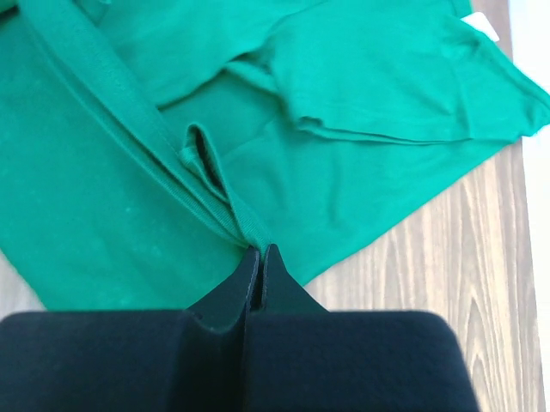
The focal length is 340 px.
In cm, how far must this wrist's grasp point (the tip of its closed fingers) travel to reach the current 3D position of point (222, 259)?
6.4

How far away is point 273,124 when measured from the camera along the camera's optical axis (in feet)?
0.84

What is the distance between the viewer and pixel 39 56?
0.20 meters

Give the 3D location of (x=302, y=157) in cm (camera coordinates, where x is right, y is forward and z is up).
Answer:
(1.9, 25.8, 3.9)

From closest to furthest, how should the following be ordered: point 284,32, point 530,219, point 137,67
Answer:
point 137,67
point 284,32
point 530,219

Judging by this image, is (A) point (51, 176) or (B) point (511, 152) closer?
(A) point (51, 176)

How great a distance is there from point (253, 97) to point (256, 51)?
0.115ft

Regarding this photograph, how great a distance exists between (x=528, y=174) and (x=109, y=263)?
14.19 inches

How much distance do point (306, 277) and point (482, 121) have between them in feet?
0.69

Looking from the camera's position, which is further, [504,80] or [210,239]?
[504,80]

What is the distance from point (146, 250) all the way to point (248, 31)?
18.0 cm

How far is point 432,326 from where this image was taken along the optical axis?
33 mm

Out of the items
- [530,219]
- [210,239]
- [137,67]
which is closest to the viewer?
[210,239]

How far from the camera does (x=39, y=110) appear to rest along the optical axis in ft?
0.68

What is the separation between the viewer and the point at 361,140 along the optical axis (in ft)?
0.89

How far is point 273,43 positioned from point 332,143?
9.0 cm

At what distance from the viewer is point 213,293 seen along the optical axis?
9.2 cm

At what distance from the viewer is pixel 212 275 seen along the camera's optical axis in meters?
0.20

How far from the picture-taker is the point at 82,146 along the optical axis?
0.21 meters

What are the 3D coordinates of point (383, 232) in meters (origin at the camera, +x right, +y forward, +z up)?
(0.084, 0.266, -0.019)

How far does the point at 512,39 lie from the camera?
33.4 centimetres

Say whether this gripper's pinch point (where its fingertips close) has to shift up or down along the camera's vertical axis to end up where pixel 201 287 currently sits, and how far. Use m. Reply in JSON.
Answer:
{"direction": "down", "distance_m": 0.029}

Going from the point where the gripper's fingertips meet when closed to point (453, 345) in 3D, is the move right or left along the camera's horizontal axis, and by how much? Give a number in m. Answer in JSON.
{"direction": "right", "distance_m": 0.022}

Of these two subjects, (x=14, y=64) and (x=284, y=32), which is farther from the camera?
(x=284, y=32)

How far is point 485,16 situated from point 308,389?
0.42 m

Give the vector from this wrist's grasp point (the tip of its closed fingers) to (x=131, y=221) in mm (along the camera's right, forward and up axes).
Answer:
(-83, 56, 12)

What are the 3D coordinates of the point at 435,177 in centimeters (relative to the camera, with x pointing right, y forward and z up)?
(13.4, 28.5, 2.6)
